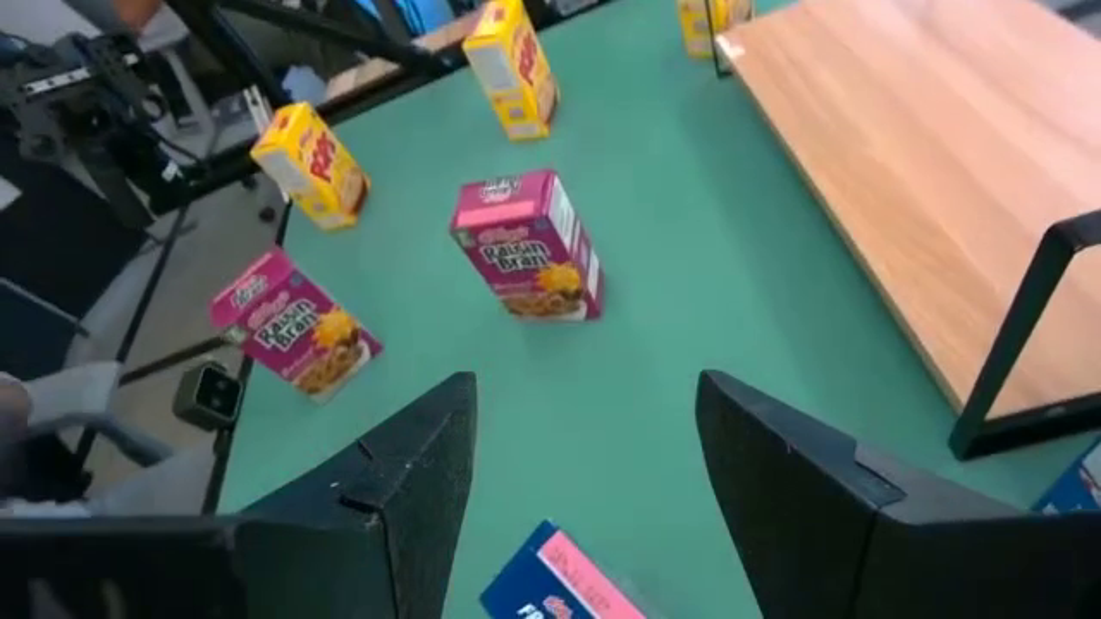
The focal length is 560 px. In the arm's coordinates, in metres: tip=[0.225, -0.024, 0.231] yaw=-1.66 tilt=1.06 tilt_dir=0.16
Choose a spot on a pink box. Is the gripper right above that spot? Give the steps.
Pink box: at (530, 245)
Going straight down, the gripper lands at: (761, 609)
Error right in the image ≈ -0.090 m
Error up in the image ≈ 0.204 m
Image right, in the arm's axes = (cos(yaw), sin(yaw)) = (cos(-1.66), sin(-1.66)) = (-0.089, -0.996)
Image up, in the arm's axes = (-sin(yaw), cos(yaw)) = (0.996, -0.089)
Move = error right × image right + error up × image up = -0.090 × (-0.089, -0.996) + 0.204 × (0.996, -0.089) = (0.211, 0.071) m
Goal = tip + move = (0.225, -0.024) + (0.211, 0.071) = (0.436, 0.047) m
Distance to move = √(0.211² + 0.071²) = 0.223 m
Lined up (within 0.02 m)? 0.223 ≥ 0.02, so no
